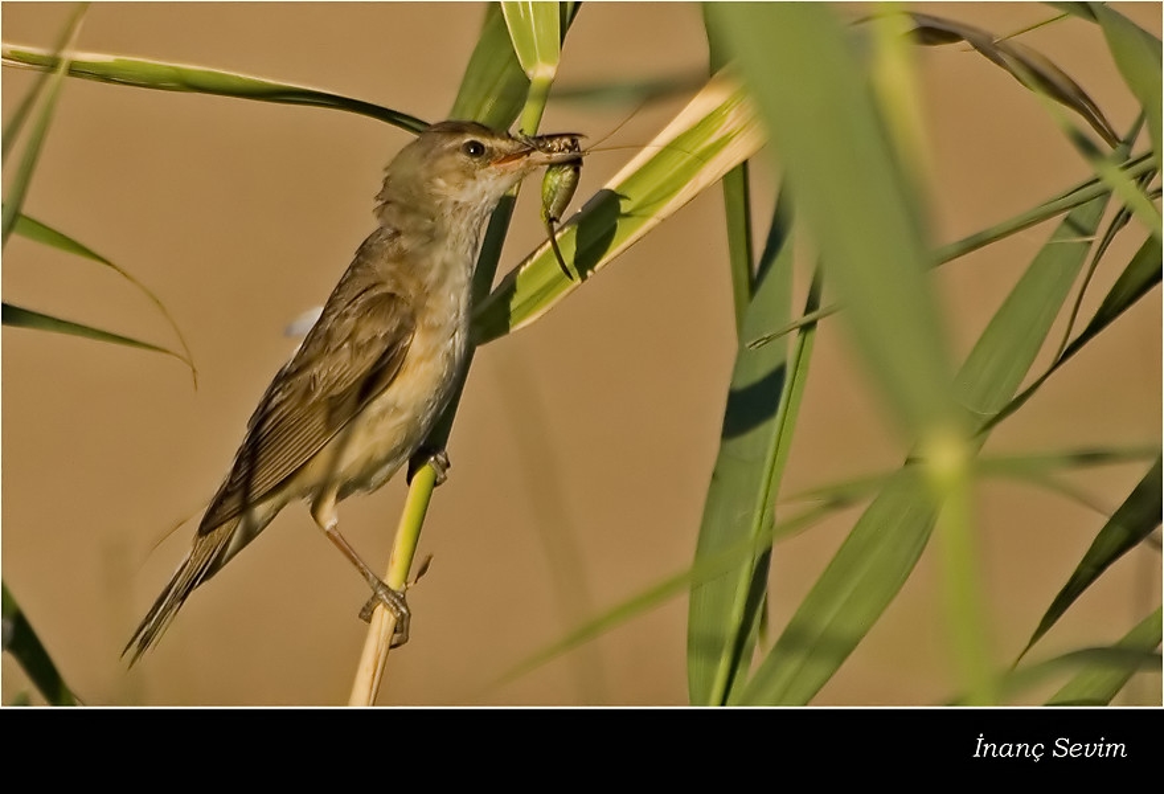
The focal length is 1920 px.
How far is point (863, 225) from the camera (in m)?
0.278
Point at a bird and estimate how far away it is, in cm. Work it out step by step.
Location: (368, 359)
Endpoints: (130, 664), (503, 132)
Apparent size = sqrt((503 - 130)**2 + (664 - 132)**2) = 650 px
Actual size ~ 18.7 cm
Depth = focal length * actual size / apparent size = 1920 * 18.7 / 650 = 55.2 cm
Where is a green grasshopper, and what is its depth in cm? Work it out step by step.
Location: (558, 184)
Endpoints: (560, 134), (566, 277)
Apparent size = sqrt((566 - 560)**2 + (277 - 134)**2) = 143 px
Actual size ~ 3.7 cm
Depth = focal length * actual size / apparent size = 1920 * 3.7 / 143 = 49.7 cm
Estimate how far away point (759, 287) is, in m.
0.424
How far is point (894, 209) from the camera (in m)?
0.279
